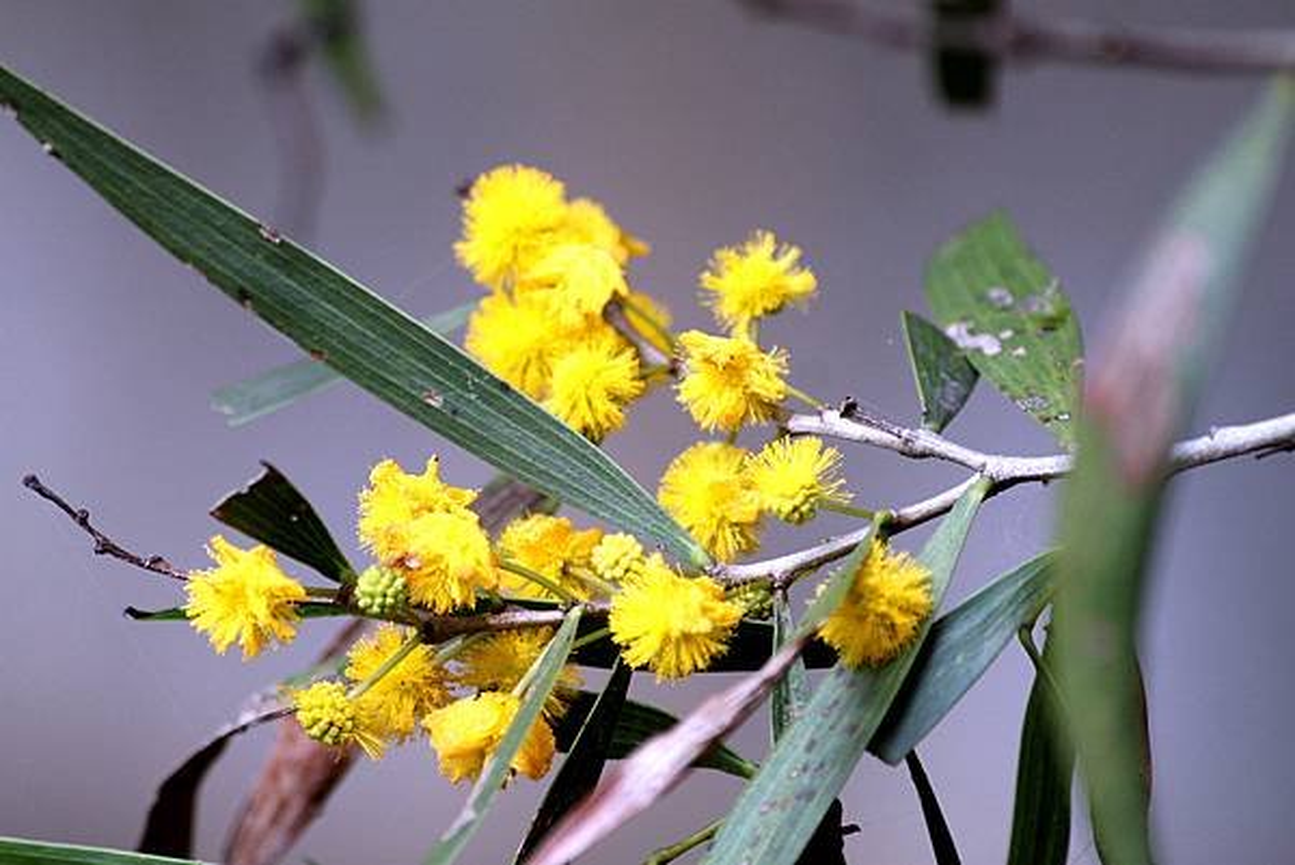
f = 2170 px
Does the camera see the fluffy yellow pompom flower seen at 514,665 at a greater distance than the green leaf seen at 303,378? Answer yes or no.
no
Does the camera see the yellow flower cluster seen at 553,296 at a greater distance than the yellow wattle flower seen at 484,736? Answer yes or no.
yes
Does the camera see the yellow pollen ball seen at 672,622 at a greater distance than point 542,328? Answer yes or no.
no
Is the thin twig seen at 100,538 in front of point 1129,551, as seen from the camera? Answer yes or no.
no
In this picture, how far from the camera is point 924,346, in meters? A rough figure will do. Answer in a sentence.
Point 924,346 is at a depth of 0.16 m.
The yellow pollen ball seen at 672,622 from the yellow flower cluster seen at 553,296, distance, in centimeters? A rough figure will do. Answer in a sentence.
Going straight from the yellow pollen ball seen at 672,622 to the yellow flower cluster seen at 553,296 covers 3 cm.
